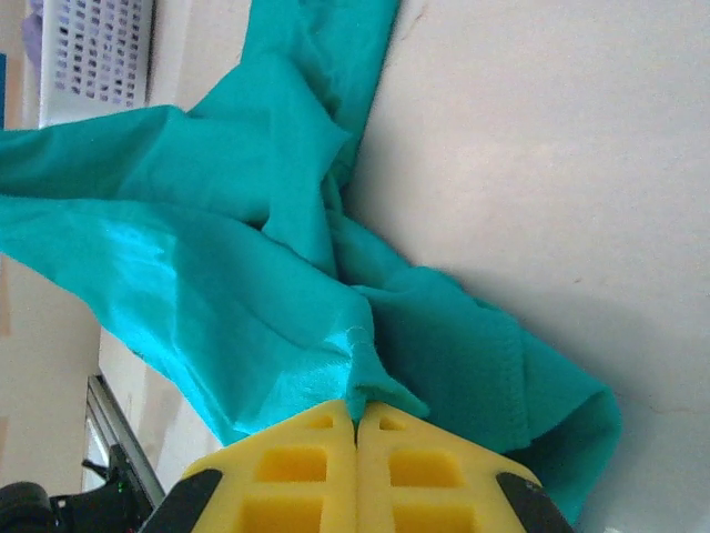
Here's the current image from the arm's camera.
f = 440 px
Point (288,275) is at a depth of 194 mm.
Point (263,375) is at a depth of 181 mm.
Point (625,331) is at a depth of 128 mm.
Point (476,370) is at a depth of 138 mm.
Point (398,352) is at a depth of 155 mm.
